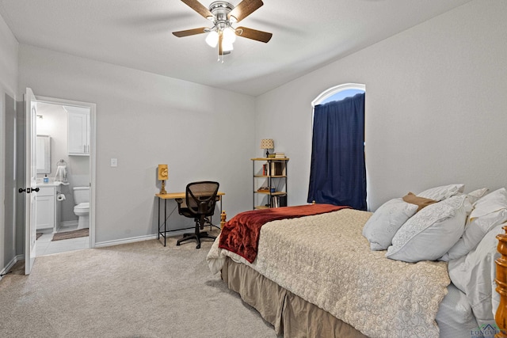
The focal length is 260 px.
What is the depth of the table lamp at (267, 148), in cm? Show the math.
Edges: (267, 138), (267, 157)
Physical span: about 33.6 cm
Span in pixels = 157 - 138 = 19 px
Depth = focal length * physical span / span in pixels = 260 * 33.6 / 19 = 459.8 cm
